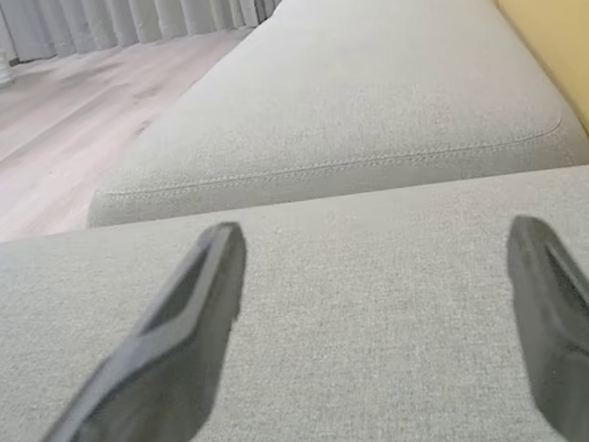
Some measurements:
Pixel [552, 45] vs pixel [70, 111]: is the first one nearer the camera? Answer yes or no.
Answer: Yes
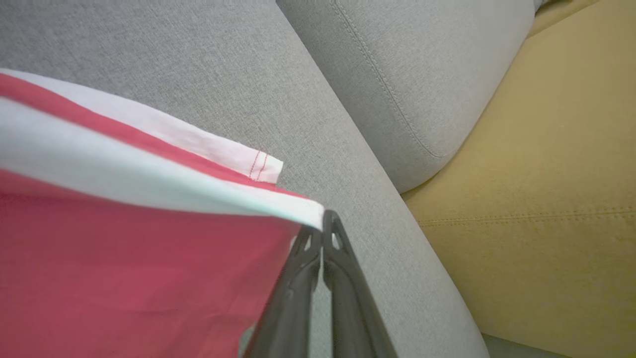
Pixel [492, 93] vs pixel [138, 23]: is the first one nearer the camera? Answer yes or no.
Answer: No
